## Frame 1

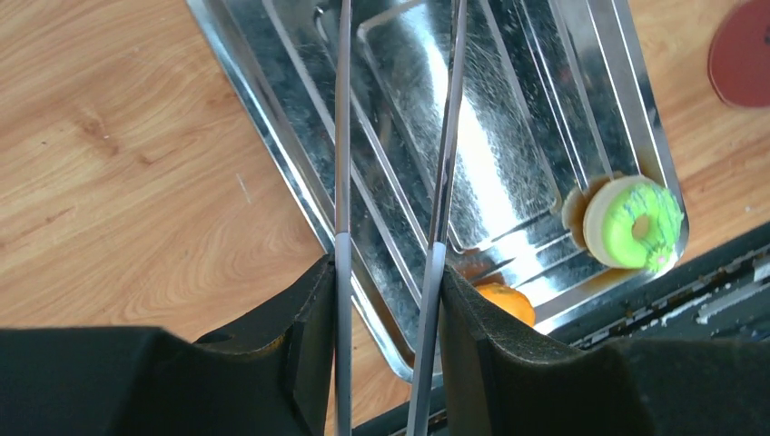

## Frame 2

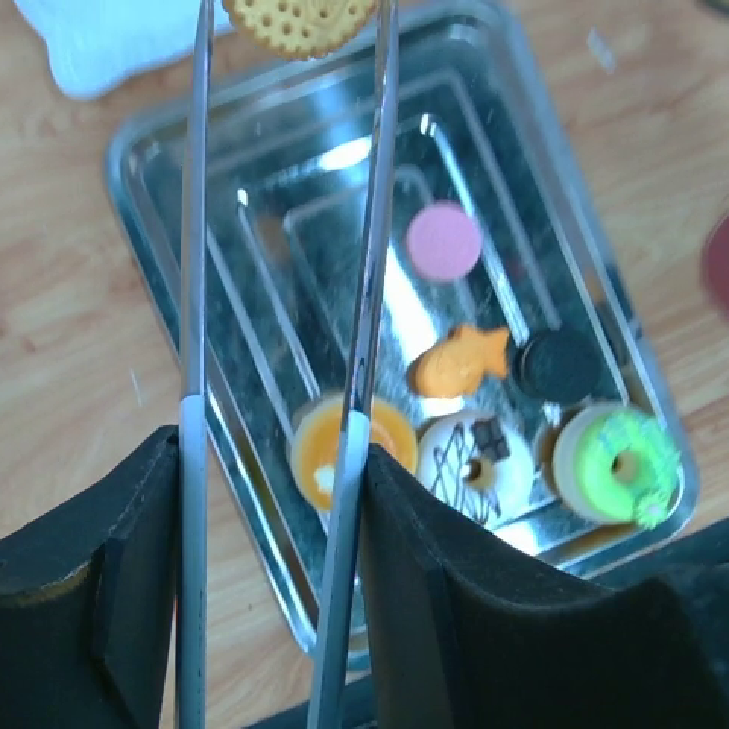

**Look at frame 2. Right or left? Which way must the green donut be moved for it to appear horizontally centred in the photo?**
Left

